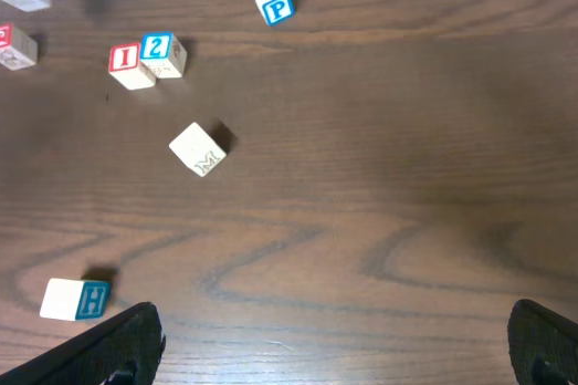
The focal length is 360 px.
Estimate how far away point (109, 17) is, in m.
0.396
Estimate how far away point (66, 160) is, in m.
0.351
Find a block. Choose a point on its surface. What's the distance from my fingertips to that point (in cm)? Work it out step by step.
Where the fingertips would meet: at (328, 329), depth ≈ 9.5 cm
Block: at (75, 298), depth ≈ 28.1 cm
Ahead = object depth − fingertip depth = 28.1 − 9.5 = 18.6 cm
Right of the fingertips ≈ -20.1 cm
Down from the fingertips ≈ 4.5 cm
Total distance = √(ahead² + right² + down²) = √(18.6² + (-20.1)² + 4.5²) = 27.8 cm
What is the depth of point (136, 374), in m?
0.087
